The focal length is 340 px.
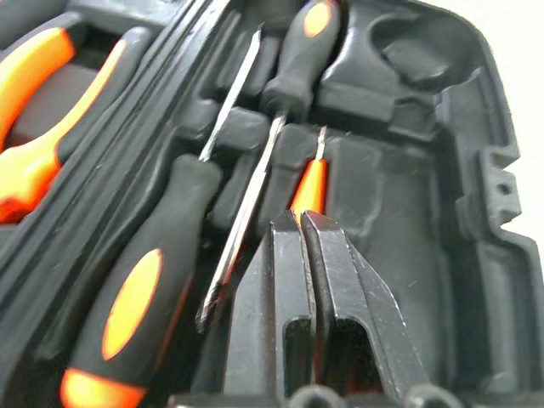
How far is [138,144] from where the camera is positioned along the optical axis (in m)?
0.117

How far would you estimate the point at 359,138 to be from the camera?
16.1 cm

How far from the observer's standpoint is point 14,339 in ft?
0.276

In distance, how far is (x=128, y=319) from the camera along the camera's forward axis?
0.091 meters

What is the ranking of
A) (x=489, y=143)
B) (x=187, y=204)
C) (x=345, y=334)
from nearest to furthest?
(x=345, y=334) < (x=187, y=204) < (x=489, y=143)

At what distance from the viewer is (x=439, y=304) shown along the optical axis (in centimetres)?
12.5

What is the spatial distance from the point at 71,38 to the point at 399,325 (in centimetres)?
17.3

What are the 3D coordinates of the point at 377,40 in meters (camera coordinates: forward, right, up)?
(0.180, 0.058, 0.090)

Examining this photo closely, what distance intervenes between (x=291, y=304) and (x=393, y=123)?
12.6 centimetres

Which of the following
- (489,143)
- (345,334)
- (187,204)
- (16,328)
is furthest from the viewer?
(489,143)

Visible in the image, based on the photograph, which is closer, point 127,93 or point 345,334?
point 345,334

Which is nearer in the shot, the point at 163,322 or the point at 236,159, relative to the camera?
the point at 163,322

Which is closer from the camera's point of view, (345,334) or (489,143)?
(345,334)

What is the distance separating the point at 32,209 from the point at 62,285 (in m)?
0.032

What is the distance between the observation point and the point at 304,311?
5.9 cm

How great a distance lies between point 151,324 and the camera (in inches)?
3.63

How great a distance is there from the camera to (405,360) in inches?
2.12

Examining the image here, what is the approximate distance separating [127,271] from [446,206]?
0.401 ft

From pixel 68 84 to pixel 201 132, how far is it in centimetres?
6.1

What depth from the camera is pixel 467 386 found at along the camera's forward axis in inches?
4.14

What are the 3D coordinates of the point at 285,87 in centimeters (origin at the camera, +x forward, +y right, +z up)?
(14.4, 0.6, 5.1)

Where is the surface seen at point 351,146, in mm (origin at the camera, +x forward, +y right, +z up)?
(135, 32, 24)

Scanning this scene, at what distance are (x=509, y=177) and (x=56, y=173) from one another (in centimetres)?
16.5
